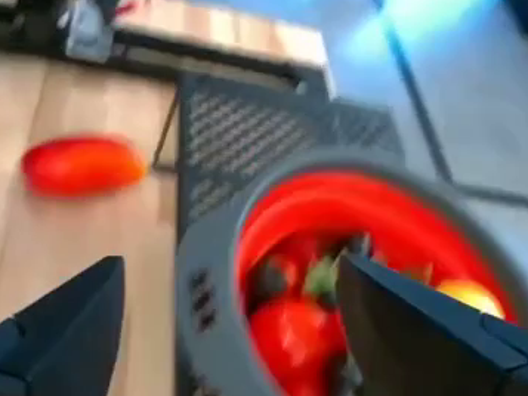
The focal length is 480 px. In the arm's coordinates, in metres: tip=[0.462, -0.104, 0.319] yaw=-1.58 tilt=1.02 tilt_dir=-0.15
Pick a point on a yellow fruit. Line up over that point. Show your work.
Yellow fruit: at (472, 290)
Spot straight below the gripper: below the picture
Offset right in the picture ≈ 0.191 m
Offset up in the picture ≈ 0.082 m
Picture right, in the arm's axes = (cos(yaw), sin(yaw)) = (cos(-1.58), sin(-1.58)) = (-0.009, -1.000)
Picture up, in the arm's axes = (-sin(yaw), cos(yaw)) = (1.000, -0.009)
Move = offset right * picture right + offset up * picture up = 0.191 * (-0.009, -1.000) + 0.082 * (1.000, -0.009) = (0.080, -0.192) m
Target = tip + move = (0.462, -0.104) + (0.080, -0.192) = (0.542, -0.296) m
Distance to move = sqrt(0.080^2 + (-0.192)^2) = 0.208 m
Lined up already (within 0.02 m)? 0.208 >= 0.02, so no
